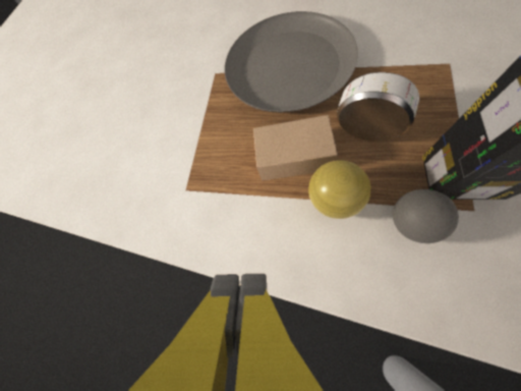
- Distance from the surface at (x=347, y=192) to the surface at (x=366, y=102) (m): 0.105
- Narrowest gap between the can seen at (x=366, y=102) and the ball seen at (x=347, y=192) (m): 0.058
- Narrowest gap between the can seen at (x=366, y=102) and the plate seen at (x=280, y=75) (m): 0.025
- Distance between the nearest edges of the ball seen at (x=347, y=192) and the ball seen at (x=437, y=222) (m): 0.028
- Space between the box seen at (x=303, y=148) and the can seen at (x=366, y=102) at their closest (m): 0.010
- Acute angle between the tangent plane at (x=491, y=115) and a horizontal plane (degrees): 90
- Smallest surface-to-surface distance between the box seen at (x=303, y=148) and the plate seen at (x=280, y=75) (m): 0.032
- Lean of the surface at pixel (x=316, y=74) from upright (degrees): 90
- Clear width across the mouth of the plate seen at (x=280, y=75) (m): 0.204
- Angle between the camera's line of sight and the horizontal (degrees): 68
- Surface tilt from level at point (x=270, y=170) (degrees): 89
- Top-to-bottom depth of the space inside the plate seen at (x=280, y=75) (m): 0.017
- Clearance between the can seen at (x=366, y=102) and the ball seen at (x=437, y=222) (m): 0.072
